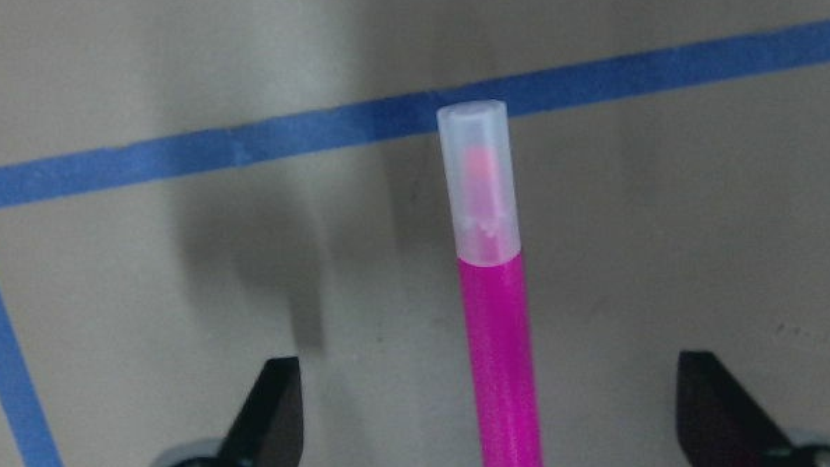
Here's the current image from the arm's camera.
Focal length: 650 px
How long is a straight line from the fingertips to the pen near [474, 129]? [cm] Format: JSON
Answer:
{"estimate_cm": 6.1}
